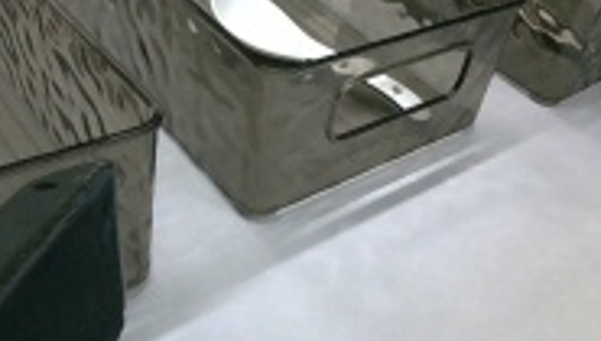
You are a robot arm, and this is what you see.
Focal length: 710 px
The surface at column 196, row 89 is how far from the camera, in mm? A rough figure will do. Leave out the unit. 296
The surface at column 479, row 27 to the surface at column 456, row 293, how far, in mm? A rough figure will do. Leave out the unit. 118
how far away is the surface at column 404, row 297 from the camera in this shot
Give it in mm. A rough figure will do. Leave out the unit. 280
Along the viewing direction, how far away is the surface at column 37, row 131, in mm? A rough figure will do. Leave out the unit. 317
What depth does the camera see the surface at column 531, row 14 at, in mm? A rough figure will do. Leave out the unit. 387
Please report the distance between the lens and the surface at column 485, row 212. Give it in mm. A rough figure will do. Leave out the unit. 325
What distance is the surface at column 456, row 293 from the camera at, in mm? A rough figure will do. Leave out the unit. 285
